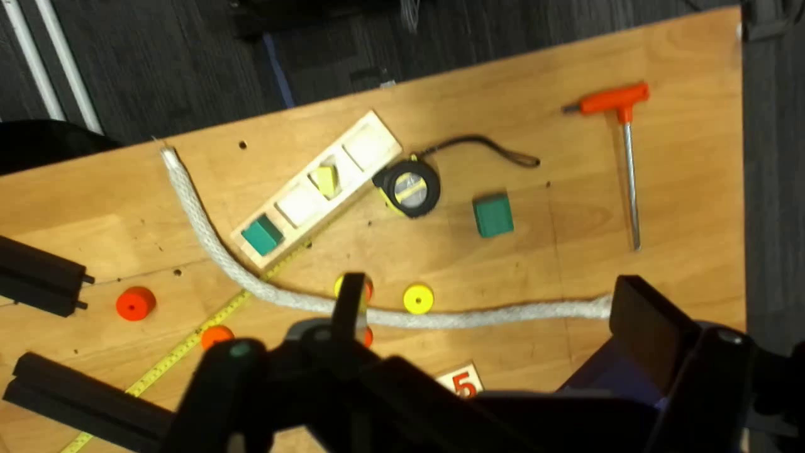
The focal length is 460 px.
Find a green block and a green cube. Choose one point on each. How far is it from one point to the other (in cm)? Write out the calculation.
Green block: at (263, 235), depth ~ 51.2 cm
Green cube: at (493, 215), depth ~ 51.8 cm
Difference in the image plane ~ 25.8 cm
Depth difference = 51.8 - 51.2 = 0.6 cm
Straight-line distance = sqrt(difference in the image plane**2 + depth difference**2) = sqrt(25.8**2 + 0.6**2) = 25.8 cm
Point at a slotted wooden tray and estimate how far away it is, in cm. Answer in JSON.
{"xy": [345, 163], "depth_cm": 52.1}
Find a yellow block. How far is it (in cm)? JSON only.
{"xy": [327, 182], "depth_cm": 50.8}
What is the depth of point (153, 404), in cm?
59.7
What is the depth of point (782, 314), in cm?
163.0
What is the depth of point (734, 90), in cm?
52.3
